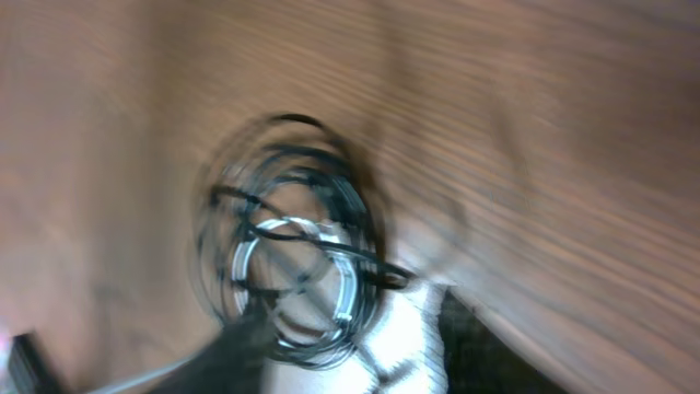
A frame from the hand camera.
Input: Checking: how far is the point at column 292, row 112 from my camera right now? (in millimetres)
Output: About 283 millimetres.
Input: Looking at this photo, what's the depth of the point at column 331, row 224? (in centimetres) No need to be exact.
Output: Maybe 26 centimetres.
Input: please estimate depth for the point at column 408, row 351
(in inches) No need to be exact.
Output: Approximately 9 inches.
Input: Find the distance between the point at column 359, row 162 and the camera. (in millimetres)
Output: I'd estimate 251 millimetres.
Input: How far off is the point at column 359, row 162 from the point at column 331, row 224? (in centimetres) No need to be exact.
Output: Straight line: 5 centimetres.
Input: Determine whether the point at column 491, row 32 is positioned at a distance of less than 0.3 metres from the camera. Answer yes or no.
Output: yes
